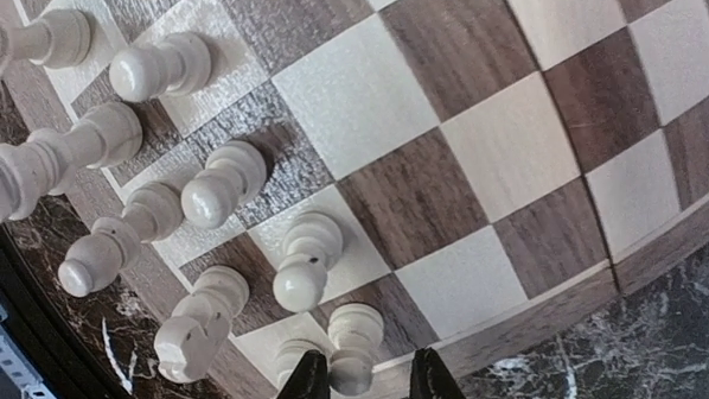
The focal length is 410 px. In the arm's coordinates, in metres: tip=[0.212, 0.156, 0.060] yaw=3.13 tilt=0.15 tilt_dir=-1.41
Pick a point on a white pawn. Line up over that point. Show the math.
White pawn: at (98, 255)
Going straight down, the gripper lands at: (370, 368)
Offset right in the image ≈ -0.059 m
Offset up in the image ≈ 0.036 m
Image right, in the arm's axes = (cos(yaw), sin(yaw)) = (cos(3.13), sin(3.13)) = (-1.000, 0.012)
Image up, in the arm's axes = (-sin(yaw), cos(yaw)) = (-0.012, -1.000)
Move = offset right * image right + offset up * image up = -0.059 * (-1.000, 0.012) + 0.036 * (-0.012, -1.000) = (0.059, -0.037) m
New position = tip + move = (0.212, 0.156) + (0.059, -0.037) = (0.271, 0.119) m
Length of the move = sqrt(0.059^2 + (-0.037)^2) = 0.070 m
Lined up before the move (within 0.02 m)? 0.070 >= 0.02, so no
